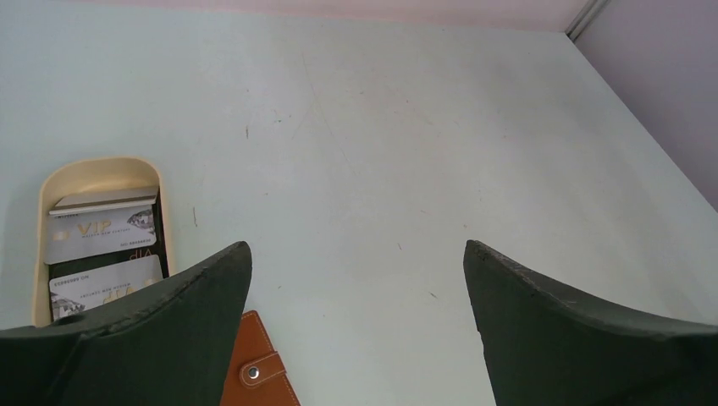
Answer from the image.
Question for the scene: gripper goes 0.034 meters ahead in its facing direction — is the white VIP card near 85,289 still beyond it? Yes
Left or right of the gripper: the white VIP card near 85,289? Left
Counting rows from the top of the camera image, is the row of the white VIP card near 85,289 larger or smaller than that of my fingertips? Larger
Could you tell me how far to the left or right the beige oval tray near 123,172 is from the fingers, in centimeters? Left by 24.7 centimeters
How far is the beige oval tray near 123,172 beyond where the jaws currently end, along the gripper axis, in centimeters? 18.5 centimeters
